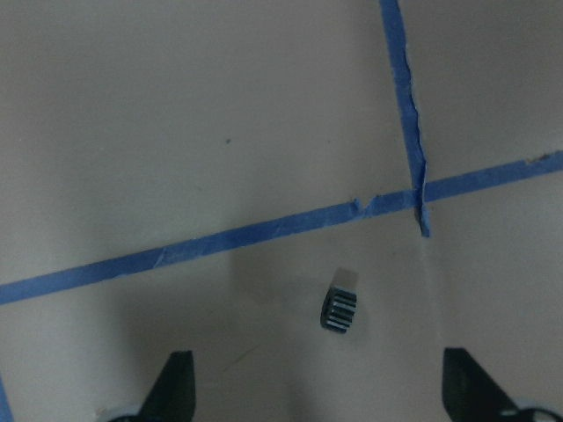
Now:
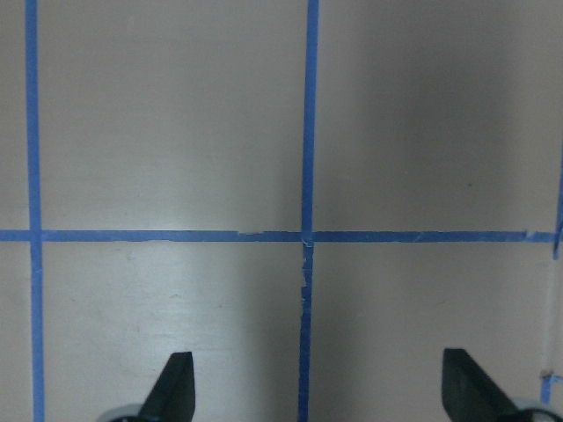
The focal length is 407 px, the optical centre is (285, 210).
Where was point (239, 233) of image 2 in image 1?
out of view
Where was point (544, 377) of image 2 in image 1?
out of view
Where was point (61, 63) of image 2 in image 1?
out of view
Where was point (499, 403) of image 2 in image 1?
on the gripper
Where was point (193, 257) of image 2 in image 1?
out of view
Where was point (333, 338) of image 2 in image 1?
out of view
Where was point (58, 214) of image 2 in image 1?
out of view
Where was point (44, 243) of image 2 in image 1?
out of view
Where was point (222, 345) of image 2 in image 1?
out of view
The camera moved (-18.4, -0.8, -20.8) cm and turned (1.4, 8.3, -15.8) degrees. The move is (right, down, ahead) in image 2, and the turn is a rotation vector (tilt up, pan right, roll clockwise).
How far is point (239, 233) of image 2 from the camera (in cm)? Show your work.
Match in image 1: out of view, so can't triangulate
Depth by eye ≈ 36.2 cm
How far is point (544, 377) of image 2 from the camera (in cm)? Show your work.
Match in image 1: out of view, so can't triangulate
Depth by eye ≈ 42.7 cm
